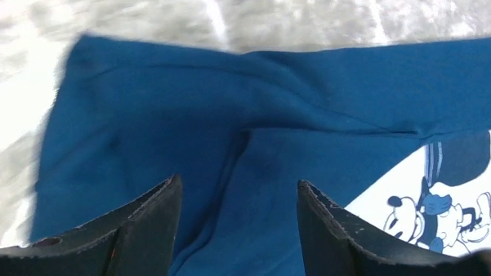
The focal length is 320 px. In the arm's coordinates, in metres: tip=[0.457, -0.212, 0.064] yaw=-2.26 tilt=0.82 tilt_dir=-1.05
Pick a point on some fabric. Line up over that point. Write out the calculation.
Fabric: at (396, 129)
Where the gripper would land: (217, 170)
Offset right in the image: about 0.129 m
Offset up in the image: about 0.022 m
Image right, in the arm's axes = (cos(yaw), sin(yaw)) = (cos(-2.26), sin(-2.26)) = (-0.636, -0.772)
Image up, in the arm's axes = (-sin(yaw), cos(yaw)) = (0.772, -0.636)
Move = offset right * image right + offset up * image up = 0.129 * (-0.636, -0.772) + 0.022 * (0.772, -0.636) = (-0.065, -0.114) m
New position = tip + move = (0.457, -0.212) + (-0.065, -0.114) = (0.392, -0.326) m
Length of the move = sqrt((-0.065)^2 + (-0.114)^2) = 0.131 m
Already lined up (within 0.02 m)? 0.131 >= 0.02, so no
